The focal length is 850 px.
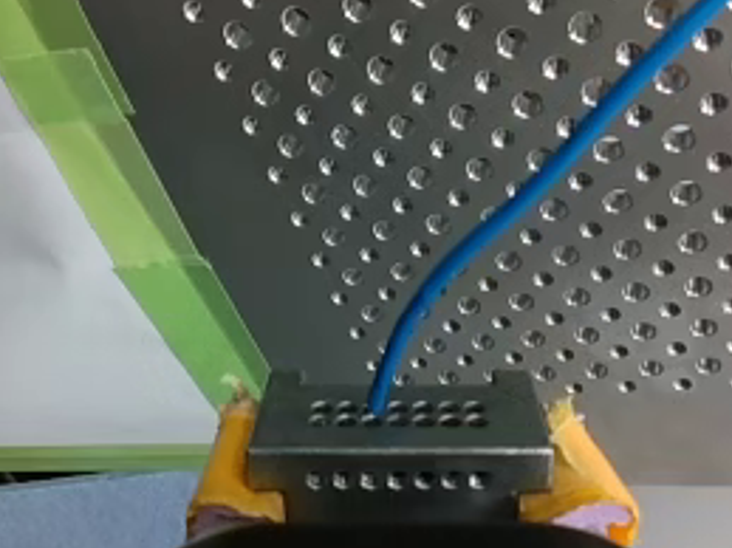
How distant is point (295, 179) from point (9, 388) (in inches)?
9.58

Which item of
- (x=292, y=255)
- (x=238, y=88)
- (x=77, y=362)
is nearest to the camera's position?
(x=238, y=88)

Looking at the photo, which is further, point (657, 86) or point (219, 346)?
point (219, 346)

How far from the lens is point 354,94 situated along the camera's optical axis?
26.8 cm

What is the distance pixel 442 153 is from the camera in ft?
0.909

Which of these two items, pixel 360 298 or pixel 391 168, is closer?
pixel 391 168

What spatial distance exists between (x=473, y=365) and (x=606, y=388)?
0.053m

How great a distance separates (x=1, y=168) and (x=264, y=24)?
0.135 meters

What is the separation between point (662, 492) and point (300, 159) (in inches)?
8.94

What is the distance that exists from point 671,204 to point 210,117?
15.2 cm

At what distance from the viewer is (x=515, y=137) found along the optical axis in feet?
0.865

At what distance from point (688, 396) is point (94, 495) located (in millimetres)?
349

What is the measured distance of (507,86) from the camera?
253 mm

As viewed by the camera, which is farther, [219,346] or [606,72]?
[219,346]

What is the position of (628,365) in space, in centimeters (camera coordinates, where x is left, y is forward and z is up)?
(-10.0, 32.2, -3.5)

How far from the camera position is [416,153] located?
0.277 metres

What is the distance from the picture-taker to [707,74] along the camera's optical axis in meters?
0.236

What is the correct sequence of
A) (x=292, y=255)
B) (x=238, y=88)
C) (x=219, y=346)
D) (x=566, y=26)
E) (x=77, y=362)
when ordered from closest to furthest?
(x=566, y=26) < (x=238, y=88) < (x=292, y=255) < (x=219, y=346) < (x=77, y=362)

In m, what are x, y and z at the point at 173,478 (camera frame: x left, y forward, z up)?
(0.110, 0.486, -0.118)

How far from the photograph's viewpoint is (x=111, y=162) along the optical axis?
0.312 m

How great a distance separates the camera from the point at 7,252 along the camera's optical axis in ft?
1.206

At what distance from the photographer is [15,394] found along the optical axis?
1.486 ft

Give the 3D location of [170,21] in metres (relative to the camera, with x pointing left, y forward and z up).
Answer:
(0.059, 0.265, 0.077)
